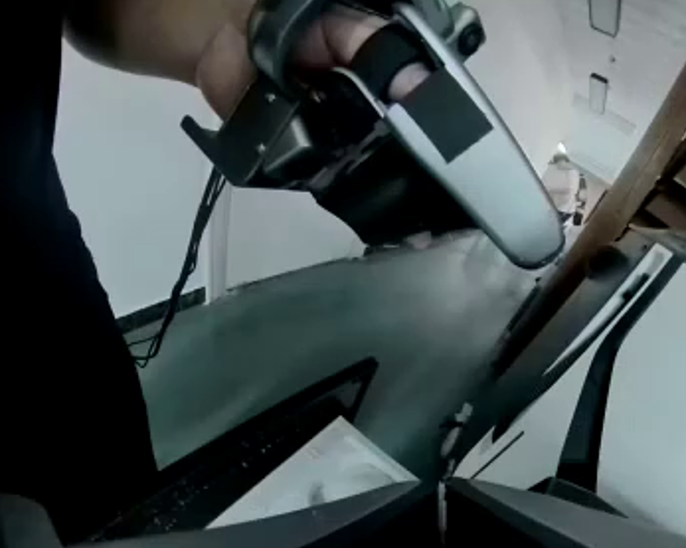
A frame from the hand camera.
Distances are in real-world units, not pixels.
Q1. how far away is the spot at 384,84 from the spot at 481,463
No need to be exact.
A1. The Euclidean distance from the spot at 481,463 to the spot at 384,84 measures 73 centimetres.

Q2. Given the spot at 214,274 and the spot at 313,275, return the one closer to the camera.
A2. Between the spot at 214,274 and the spot at 313,275, the one more in the foreground is the spot at 214,274.

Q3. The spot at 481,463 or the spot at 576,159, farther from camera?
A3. Of the spot at 481,463 and the spot at 576,159, the more remote from the camera is the spot at 576,159.

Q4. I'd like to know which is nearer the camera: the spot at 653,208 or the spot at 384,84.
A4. Of the spot at 653,208 and the spot at 384,84, the one in front from the camera's view is the spot at 384,84.

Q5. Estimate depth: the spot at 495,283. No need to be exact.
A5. In camera coordinates, the spot at 495,283 has a depth of 240 centimetres.

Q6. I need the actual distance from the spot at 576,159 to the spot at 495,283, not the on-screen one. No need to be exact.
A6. In the real scene, the spot at 576,159 and the spot at 495,283 are separated by 278 centimetres, point to point.

